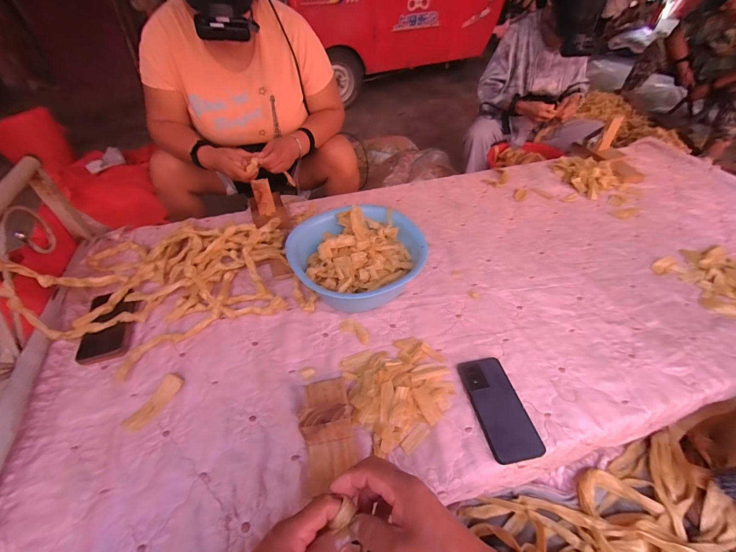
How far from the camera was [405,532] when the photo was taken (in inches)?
11.18

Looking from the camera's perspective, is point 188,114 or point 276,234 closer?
point 276,234

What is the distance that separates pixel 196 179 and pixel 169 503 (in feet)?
2.964

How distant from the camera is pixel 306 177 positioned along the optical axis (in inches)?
44.02

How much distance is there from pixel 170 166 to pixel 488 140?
3.678 feet

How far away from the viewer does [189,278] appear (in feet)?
2.279

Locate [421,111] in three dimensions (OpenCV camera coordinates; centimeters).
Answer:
(38.1, -117.2, 235.4)

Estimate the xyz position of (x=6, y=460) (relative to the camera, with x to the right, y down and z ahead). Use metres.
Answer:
(-0.549, 0.280, 0.502)

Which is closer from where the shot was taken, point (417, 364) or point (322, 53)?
point (417, 364)

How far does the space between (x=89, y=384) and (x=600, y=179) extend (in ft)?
4.405

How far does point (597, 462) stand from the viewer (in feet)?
2.651

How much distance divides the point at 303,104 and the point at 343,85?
157.7 cm

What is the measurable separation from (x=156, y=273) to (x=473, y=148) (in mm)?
1144

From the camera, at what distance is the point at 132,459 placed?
497mm

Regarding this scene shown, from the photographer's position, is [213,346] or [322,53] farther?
[322,53]

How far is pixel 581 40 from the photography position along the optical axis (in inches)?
42.04

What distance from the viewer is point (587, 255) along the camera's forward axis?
792mm

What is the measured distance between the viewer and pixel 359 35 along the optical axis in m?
2.078

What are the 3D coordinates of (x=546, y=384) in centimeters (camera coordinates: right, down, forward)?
(30.6, 18.6, 56.9)

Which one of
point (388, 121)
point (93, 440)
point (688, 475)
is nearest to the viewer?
point (93, 440)

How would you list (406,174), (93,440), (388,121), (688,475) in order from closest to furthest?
(93,440), (688,475), (406,174), (388,121)

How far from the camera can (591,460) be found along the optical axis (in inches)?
32.02

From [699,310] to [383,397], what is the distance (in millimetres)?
676
